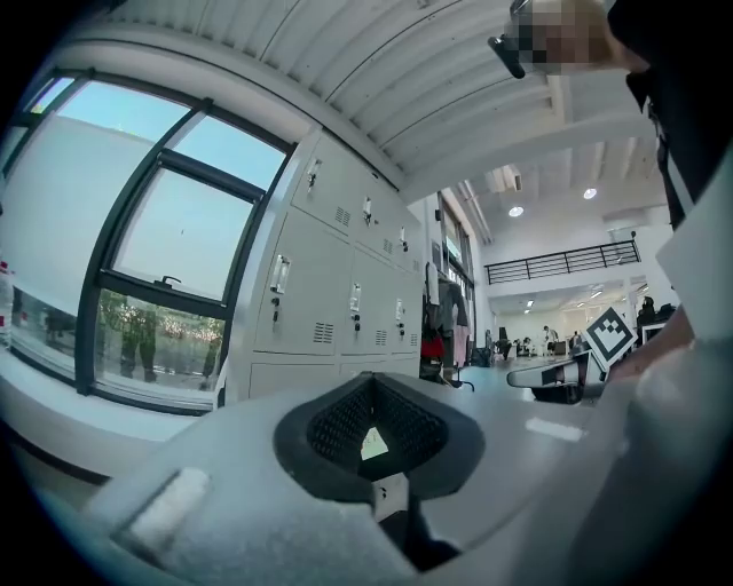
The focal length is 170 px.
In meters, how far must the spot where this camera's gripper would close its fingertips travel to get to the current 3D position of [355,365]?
0.556

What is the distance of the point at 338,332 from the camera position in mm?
576

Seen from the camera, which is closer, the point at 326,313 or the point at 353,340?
the point at 326,313

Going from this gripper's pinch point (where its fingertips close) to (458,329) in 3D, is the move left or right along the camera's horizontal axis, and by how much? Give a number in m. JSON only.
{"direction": "right", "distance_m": 1.012}

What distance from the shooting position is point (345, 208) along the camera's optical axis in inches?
26.16

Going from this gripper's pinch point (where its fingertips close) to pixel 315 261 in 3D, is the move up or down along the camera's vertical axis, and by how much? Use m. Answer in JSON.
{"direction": "up", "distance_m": 0.140}

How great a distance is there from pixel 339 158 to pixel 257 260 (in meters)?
0.579

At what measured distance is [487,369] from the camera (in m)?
3.883

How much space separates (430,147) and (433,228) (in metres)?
1.250

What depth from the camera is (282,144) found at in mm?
1204

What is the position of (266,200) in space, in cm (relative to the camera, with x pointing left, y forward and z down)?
(74.1, 106.0, -63.0)

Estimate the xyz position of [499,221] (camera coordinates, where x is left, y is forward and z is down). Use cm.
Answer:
(-514.2, 563.0, -264.0)

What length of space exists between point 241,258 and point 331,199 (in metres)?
0.751

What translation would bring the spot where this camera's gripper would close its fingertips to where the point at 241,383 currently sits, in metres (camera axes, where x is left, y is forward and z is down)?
(0.325, 0.228, 0.184)

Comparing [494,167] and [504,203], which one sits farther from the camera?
[504,203]

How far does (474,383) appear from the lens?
110.05 inches

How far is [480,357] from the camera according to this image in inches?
159.66

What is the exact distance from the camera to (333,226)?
24.12 inches

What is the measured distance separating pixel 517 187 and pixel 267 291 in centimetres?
609.8

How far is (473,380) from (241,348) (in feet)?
13.105

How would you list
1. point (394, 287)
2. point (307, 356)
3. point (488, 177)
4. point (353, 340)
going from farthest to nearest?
point (488, 177), point (394, 287), point (353, 340), point (307, 356)

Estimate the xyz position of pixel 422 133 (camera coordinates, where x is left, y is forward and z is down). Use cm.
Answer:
(-52.6, 134.6, -155.2)

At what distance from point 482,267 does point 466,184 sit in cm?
330.2

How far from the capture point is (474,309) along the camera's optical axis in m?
5.179

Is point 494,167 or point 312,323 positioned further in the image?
point 494,167

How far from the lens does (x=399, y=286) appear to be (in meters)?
0.874

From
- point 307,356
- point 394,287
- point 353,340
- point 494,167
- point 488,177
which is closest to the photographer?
point 307,356
